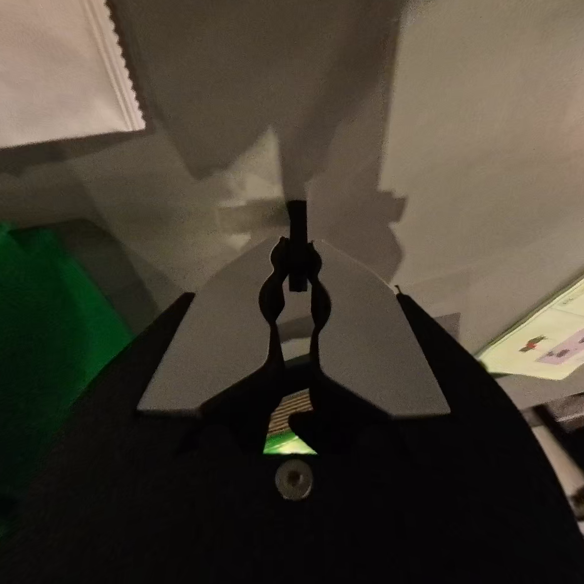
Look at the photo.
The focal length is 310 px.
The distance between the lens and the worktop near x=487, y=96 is 13 cm.
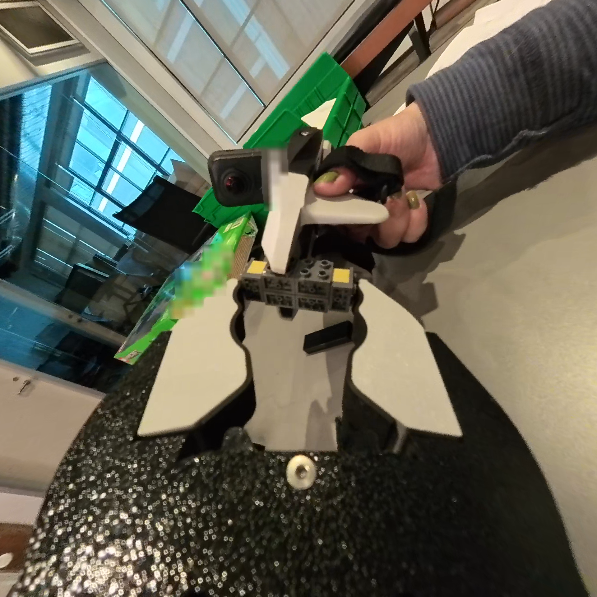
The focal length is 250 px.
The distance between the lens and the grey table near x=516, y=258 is 15 cm.
